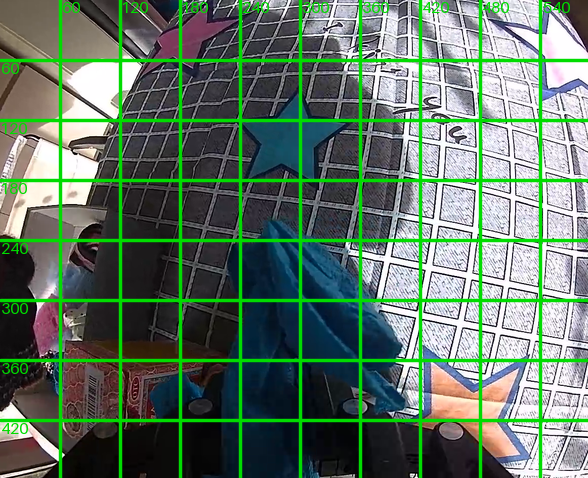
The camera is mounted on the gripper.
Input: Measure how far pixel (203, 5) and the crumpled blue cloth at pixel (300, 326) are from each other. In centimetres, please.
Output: 65.3 cm.
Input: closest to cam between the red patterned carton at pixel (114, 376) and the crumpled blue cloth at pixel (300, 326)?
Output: The crumpled blue cloth.
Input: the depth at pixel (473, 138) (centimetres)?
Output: 27.8 cm.
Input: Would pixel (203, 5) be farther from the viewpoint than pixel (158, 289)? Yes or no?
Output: Yes.
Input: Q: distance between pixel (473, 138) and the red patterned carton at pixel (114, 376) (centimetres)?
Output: 37.7 cm.
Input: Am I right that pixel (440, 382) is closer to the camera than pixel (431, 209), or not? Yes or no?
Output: Yes.
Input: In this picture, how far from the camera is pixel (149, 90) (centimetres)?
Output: 43.8 cm.
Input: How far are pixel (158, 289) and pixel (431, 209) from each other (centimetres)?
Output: 30.9 cm.
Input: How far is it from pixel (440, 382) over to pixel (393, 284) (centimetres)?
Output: 10.0 cm.
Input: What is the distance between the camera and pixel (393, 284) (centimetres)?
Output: 26.9 cm.
